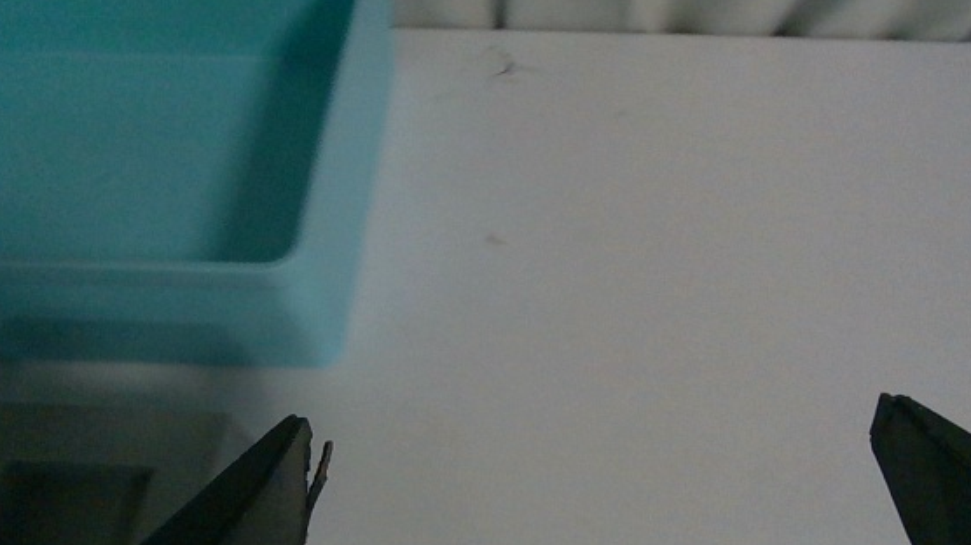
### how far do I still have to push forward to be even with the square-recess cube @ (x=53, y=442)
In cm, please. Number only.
10

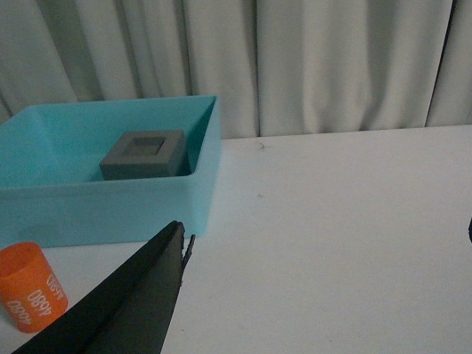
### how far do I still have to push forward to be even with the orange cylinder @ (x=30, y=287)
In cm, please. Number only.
14

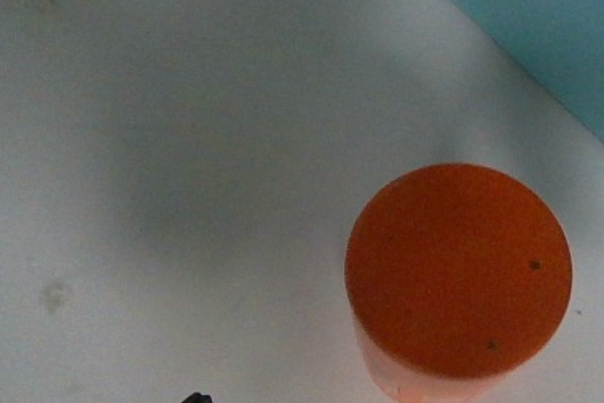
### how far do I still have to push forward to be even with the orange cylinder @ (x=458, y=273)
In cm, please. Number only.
3

